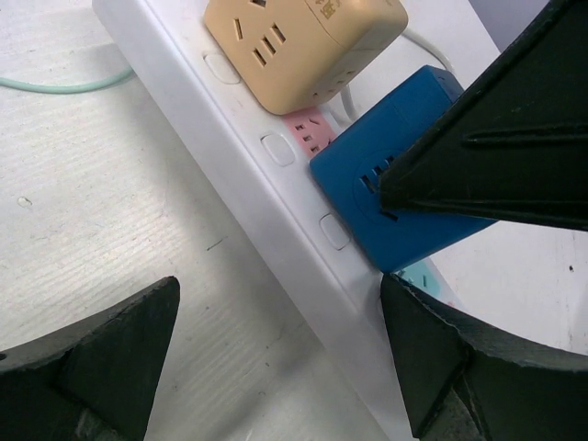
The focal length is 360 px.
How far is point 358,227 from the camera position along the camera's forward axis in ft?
0.470

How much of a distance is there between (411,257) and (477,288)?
0.168m

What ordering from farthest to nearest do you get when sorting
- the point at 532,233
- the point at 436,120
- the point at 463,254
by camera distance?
the point at 532,233 → the point at 463,254 → the point at 436,120

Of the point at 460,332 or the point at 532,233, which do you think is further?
the point at 532,233

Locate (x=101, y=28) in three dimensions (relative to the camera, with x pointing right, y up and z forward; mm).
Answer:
(-103, 101, 184)

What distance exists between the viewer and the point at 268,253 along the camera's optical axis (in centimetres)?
14.7

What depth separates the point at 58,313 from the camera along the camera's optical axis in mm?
145

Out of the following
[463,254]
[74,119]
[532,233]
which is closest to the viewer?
[74,119]

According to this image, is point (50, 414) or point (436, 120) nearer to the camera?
point (50, 414)

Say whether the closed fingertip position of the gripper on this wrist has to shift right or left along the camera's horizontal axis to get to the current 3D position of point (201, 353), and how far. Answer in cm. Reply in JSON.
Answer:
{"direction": "left", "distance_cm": 3.8}

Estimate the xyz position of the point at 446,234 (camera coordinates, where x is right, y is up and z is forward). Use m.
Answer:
(0.052, -0.004, 0.126)

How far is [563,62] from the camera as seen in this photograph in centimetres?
8.9

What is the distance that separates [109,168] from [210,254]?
63 mm

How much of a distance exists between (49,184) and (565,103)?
0.621 feet

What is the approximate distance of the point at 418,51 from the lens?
1.032 feet

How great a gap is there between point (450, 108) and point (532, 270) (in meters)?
0.273

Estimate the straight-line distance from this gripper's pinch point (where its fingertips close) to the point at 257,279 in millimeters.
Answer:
44

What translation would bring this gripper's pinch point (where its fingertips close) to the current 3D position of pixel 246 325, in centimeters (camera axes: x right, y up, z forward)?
(-1.9, -2.7, 3.2)

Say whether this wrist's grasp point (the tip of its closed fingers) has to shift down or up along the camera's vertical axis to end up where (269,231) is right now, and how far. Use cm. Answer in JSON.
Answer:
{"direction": "up", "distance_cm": 2.1}

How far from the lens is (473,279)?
0.894 ft

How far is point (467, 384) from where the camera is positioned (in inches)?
3.06

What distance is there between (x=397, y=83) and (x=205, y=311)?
0.757ft

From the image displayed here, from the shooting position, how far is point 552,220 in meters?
0.098

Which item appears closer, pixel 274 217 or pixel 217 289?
pixel 274 217

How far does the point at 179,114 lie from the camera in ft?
0.478

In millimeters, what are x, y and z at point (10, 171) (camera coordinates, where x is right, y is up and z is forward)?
(-122, 22, 149)
